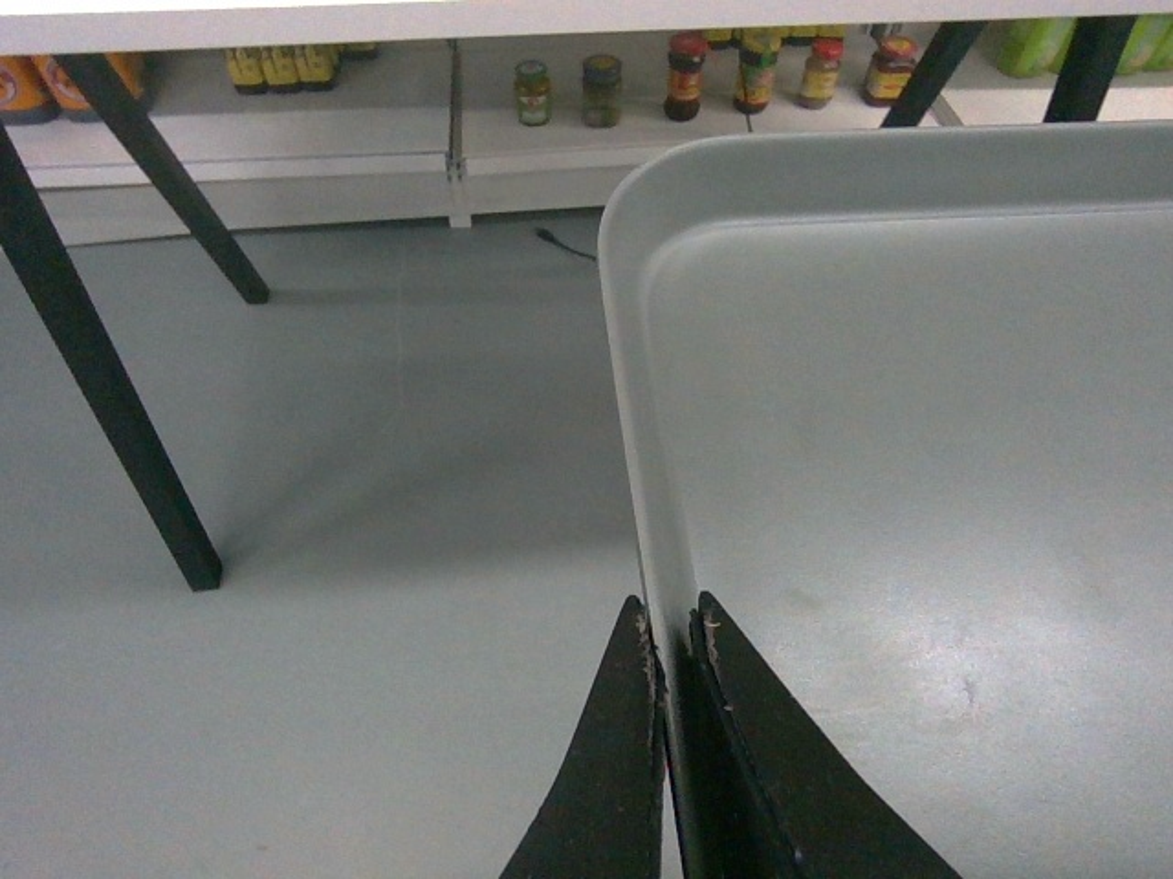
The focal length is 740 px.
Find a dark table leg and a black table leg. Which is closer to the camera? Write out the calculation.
Dark table leg: pixel (1096, 41), depth ≈ 74.4 cm
Black table leg: pixel (33, 248), depth ≈ 65.9 cm
Comparison: 65.9 < 74.4
Answer: black table leg
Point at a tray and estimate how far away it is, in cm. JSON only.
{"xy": [893, 339], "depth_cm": 13.8}
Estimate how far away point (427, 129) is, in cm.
131.3
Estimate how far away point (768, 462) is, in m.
0.12
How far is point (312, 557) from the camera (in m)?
1.01
